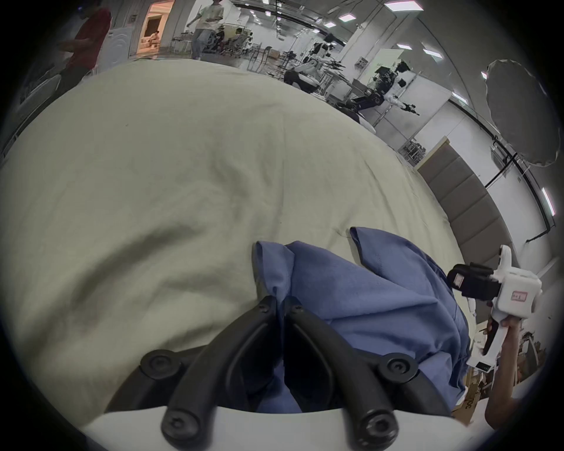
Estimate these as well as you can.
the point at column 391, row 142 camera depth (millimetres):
2240
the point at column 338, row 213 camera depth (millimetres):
177
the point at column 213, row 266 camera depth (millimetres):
94
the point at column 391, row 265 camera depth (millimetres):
167
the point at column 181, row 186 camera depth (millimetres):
112
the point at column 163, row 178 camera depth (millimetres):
107
